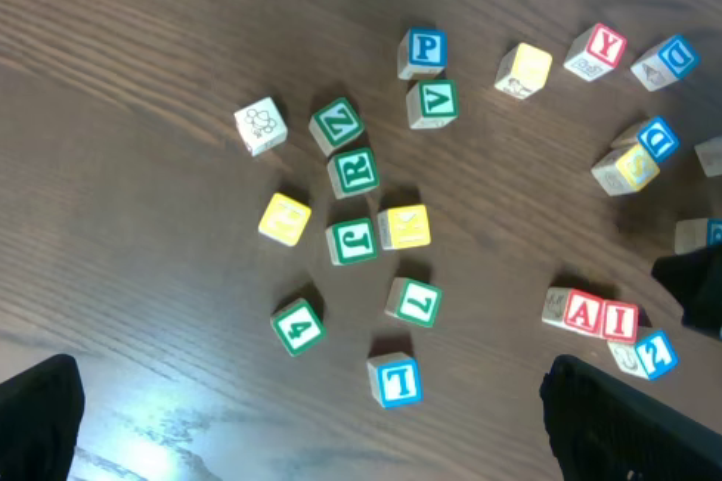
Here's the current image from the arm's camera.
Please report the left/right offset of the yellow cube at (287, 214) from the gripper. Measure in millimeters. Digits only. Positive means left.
16
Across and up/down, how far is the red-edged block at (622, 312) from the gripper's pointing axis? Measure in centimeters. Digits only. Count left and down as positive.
[-24.6, 16.0]
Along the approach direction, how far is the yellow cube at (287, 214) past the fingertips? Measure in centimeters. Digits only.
24.4
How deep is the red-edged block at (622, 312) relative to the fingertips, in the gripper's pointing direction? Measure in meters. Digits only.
0.231
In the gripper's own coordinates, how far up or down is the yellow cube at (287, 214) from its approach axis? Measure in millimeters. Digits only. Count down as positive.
82
